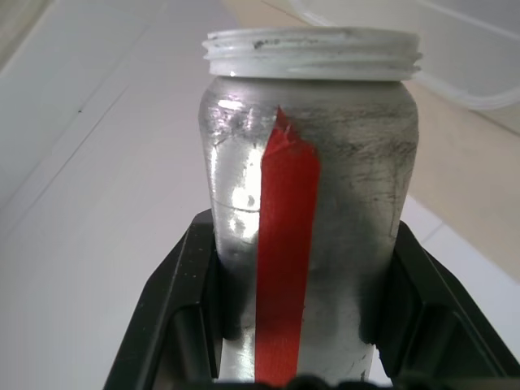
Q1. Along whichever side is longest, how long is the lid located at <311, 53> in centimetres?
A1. around 3.9 centimeters

